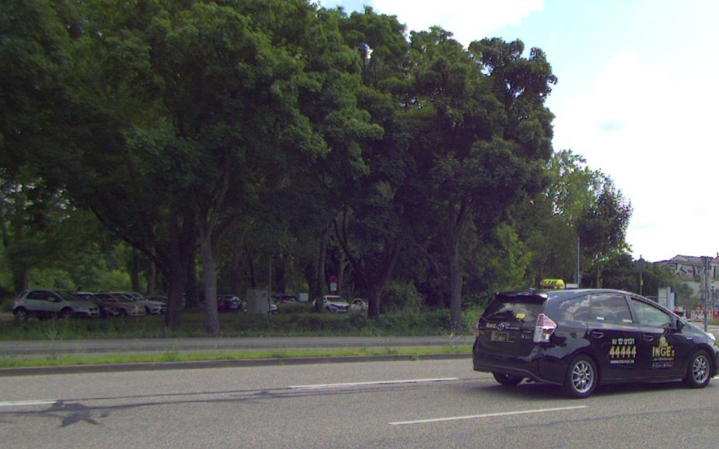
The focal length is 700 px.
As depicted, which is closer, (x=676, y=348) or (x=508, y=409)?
(x=508, y=409)

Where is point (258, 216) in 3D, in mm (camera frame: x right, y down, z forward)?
(-3512, -235, 25245)

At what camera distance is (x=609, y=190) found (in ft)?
110

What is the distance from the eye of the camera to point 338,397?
29.8 ft

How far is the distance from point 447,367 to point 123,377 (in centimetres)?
539

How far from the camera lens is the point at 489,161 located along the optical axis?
2919cm

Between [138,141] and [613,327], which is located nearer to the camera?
[613,327]

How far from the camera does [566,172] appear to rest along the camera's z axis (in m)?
72.2

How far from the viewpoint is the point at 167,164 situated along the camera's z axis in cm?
2182

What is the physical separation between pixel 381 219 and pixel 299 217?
329cm

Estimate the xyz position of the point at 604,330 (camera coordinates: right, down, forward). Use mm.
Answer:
(3712, 1520, 10135)

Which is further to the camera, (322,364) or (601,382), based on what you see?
(322,364)

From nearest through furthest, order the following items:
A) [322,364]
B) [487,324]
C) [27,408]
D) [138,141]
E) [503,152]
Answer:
[27,408] → [487,324] → [322,364] → [138,141] → [503,152]

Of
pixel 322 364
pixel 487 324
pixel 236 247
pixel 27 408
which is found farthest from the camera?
pixel 236 247

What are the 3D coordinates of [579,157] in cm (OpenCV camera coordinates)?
(2341, -688, 7276)

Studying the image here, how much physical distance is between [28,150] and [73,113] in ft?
7.00

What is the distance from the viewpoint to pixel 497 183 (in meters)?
26.0

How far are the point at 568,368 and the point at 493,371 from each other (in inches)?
60.8

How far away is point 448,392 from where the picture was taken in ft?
31.3

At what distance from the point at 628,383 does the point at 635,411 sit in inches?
99.4

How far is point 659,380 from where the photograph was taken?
36.3ft

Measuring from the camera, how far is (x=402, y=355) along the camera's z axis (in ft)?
47.7

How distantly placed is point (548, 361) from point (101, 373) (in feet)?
22.5
